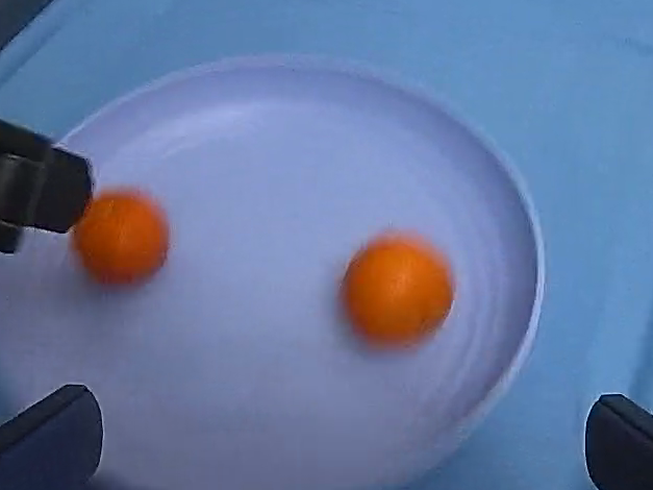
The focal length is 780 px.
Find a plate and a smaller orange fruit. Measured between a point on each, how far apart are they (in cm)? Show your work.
Plate: at (244, 402), depth ~ 25.2 cm
Smaller orange fruit: at (122, 238), depth ~ 27.0 cm
Offset across the image ~ 7.1 cm
Depth offset = 27.0 - 25.2 = 1.8 cm
Distance = sqrt(offset across the image**2 + depth offset**2) = sqrt(7.1**2 + 1.8**2) = 7.3 cm
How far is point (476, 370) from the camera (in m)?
0.249
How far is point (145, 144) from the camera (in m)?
0.320
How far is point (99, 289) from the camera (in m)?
0.280
